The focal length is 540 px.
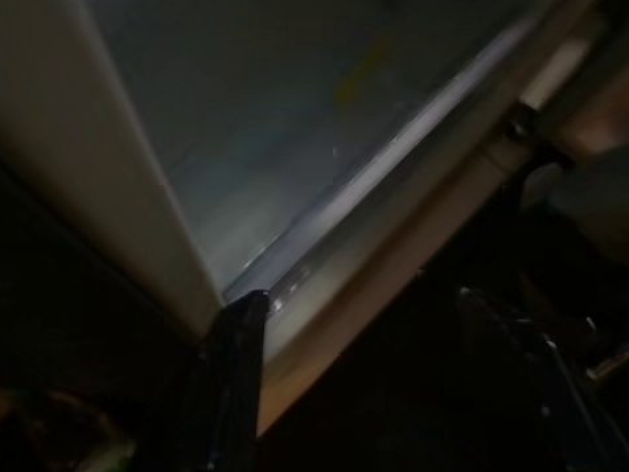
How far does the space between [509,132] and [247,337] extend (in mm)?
684

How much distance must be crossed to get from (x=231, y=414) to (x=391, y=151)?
31.6 centimetres

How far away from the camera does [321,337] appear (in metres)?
0.619

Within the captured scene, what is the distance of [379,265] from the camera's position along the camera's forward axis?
0.650m

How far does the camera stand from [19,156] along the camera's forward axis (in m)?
0.101

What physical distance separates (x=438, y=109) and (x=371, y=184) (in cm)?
8.1

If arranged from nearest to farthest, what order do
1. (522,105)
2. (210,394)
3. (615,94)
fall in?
(210,394) → (615,94) → (522,105)

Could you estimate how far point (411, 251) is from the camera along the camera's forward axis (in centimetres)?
66.0

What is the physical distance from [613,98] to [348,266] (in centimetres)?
33.2

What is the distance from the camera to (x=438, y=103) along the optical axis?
1.282ft

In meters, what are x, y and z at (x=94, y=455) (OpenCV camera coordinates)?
(-0.226, 0.226, 0.557)

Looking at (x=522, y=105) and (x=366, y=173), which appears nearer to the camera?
(x=366, y=173)

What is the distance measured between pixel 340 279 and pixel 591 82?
33.9 cm

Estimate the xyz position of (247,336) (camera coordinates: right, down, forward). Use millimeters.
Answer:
(-11, 17, 92)

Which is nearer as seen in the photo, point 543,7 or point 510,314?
point 510,314

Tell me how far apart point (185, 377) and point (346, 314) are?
0.557 m

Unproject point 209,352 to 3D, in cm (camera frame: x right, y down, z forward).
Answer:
(-1.6, 1.8, 8.5)

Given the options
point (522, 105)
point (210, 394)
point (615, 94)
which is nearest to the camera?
point (210, 394)

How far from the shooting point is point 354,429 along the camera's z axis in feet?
1.949

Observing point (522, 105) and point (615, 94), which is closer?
point (615, 94)

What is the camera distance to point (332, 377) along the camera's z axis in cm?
60.9

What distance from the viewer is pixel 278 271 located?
336 millimetres

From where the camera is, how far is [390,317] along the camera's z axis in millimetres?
635
